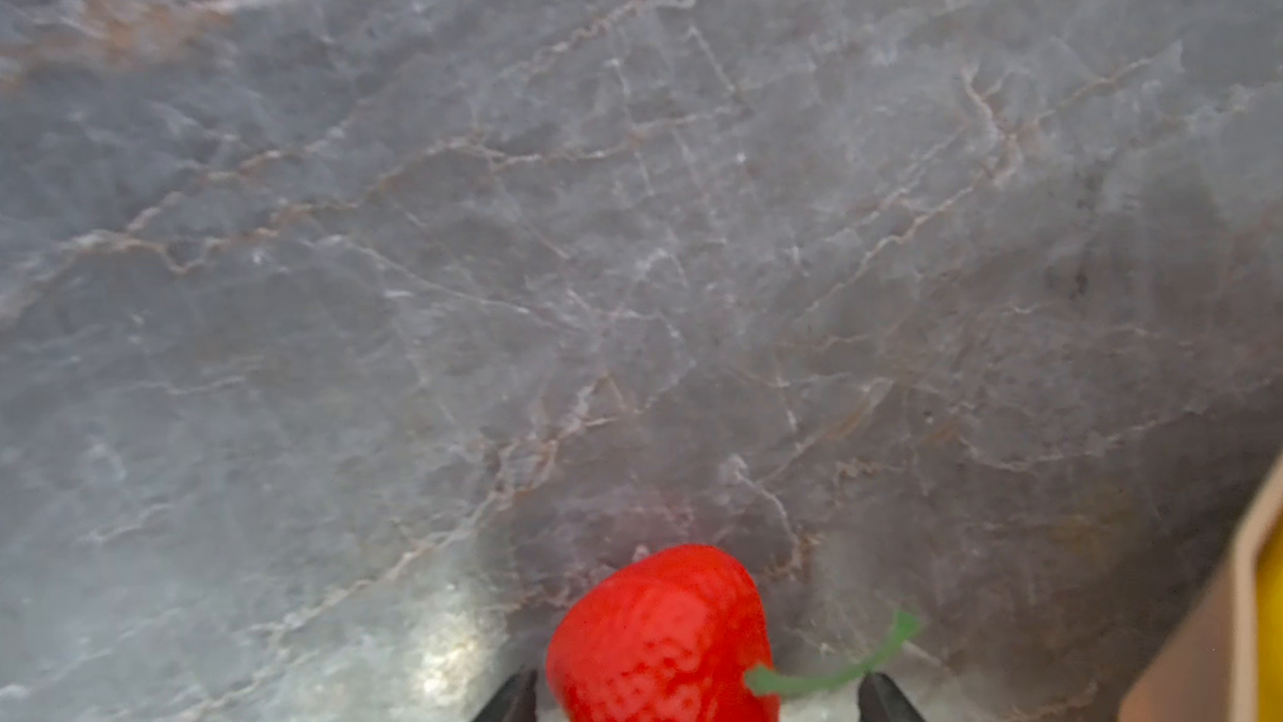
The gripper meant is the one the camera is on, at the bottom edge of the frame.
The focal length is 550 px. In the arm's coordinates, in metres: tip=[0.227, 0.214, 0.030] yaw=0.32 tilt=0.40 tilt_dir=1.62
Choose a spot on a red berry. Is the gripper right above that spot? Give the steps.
Red berry: at (659, 642)
Spot straight below the gripper: (691, 706)
Error right in the image ≈ -0.005 m
Error up in the image ≈ 0.010 m
Image right, in the arm's axes = (cos(yaw), sin(yaw)) = (cos(0.32), sin(0.32)) = (0.949, 0.315)
Image up, in the arm's axes = (-sin(yaw), cos(yaw)) = (-0.315, 0.949)
Move = error right × image right + error up × image up = -0.005 × (0.949, 0.315) + 0.010 × (-0.315, 0.949) = (-0.008, 0.008) m
Goal = tip + move = (0.227, 0.214) + (-0.008, 0.008) = (0.219, 0.222) m
Length of the move = √((-0.008)² + 0.008²) = 0.011 m
Lined up (within 0.02 m)? 0.011 < 0.02, so yes
